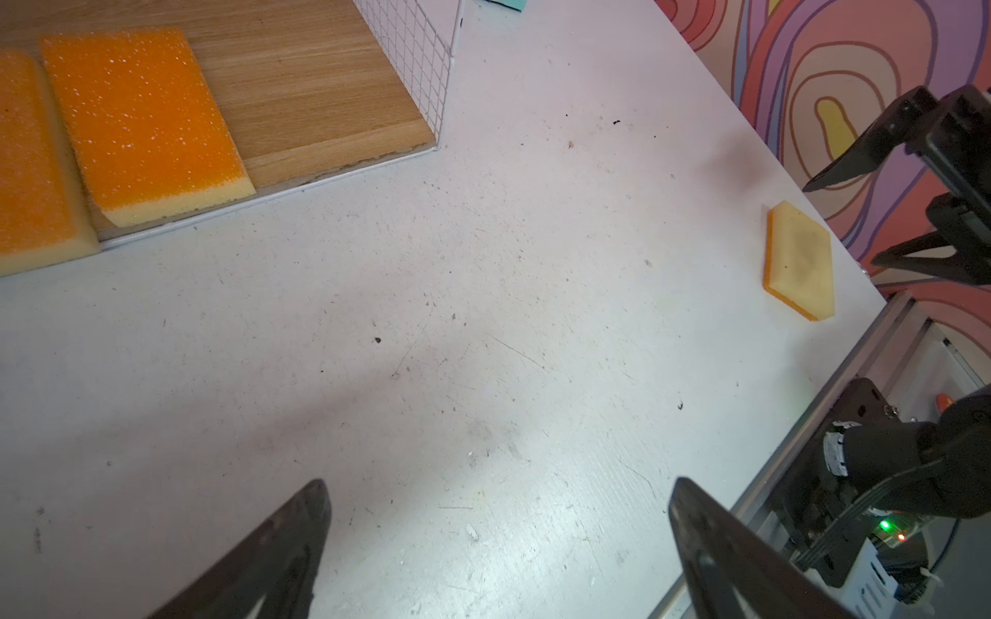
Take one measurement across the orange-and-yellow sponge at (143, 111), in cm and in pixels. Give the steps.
True size ≈ 11.8 cm
Edges: (117, 32), (178, 213)
Apparent size = √((178 − 117)² + (213 − 32)²) = 191 px
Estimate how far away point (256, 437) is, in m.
0.189
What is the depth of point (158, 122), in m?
0.203
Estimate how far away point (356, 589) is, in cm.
18.1
